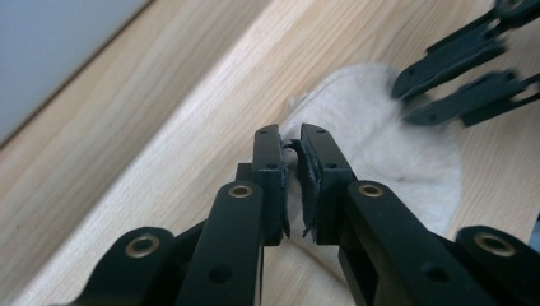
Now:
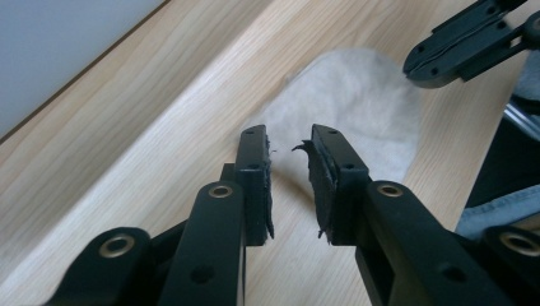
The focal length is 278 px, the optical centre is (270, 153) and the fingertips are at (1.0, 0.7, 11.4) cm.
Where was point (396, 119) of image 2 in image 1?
[429, 150]
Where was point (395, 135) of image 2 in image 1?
[428, 174]
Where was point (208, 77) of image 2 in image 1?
[198, 99]
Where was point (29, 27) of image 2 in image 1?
out of view
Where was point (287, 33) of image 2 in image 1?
[289, 43]
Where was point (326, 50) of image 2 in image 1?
[338, 62]
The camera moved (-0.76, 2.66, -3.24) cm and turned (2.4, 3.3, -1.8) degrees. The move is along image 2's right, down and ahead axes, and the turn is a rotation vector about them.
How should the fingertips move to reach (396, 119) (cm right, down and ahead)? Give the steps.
Match in image 1: (429, 150)
Lens distortion: small
Without the rotation = (429, 150) rotated by (-2.4, -3.3, 1.8) degrees = (408, 166)
Parallax in y = 166 − 119 = 47 px
Pixels from centre = 166 − 153 = 13 px
Depth = (focal length × move down − pixels from centre × move ahead) / parallax = (278 × 2.66 − 13 × (-3.24)) / 47 = (739.48 − (-42.12)) / 47 = 781.6 / 47 = 16.6 cm
Right of the camera = (x − centre x) × depth / focal length = (396 − 270) × 16.6 / 278 = 7.5 cm
Down from the camera = (y − centre y) × depth / focal length = (119 − 153) × 16.6 / 278 = -2.0 cm
Offset = (right, down, depth) − fingertips = (7.5, -2.0, 16.6) − (1.0, 0.7, 11.4) = (6.5, -2.7, 5.2) cm
Would closing now pinch that exact spot? no
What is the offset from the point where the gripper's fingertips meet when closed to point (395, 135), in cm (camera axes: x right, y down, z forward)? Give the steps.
Match in image 1: (428, 174)
Lens distortion: small
Without the rotation = (428, 174) rotated by (-2.4, -3.3, 1.8) degrees = (407, 190)
Parallax in y = 190 − 135 = 55 px
Pixels from centre = 190 − 153 = 37 px
Depth = (focal length × move down − pixels from centre × move ahead) / parallax = (278 × 2.66 − 37 × (-3.24)) / 55 = (739.48 − (-119.88)) / 55 = 859.36 / 55 = 15.6 cm
Right of the camera = (x − centre x) × depth / focal length = (395 − 270) × 15.6 / 278 = 7.0 cm
Down from the camera = (y − centre y) × depth / focal length = (135 − 153) × 15.6 / 278 = -1.0 cm
Offset = (right, down, depth) − fingertips = (7.0, -1.0, 15.6) − (1.0, 0.7, 11.4) = (6.0, -1.7, 4.2) cm
Would closing now pinch that exact spot? no
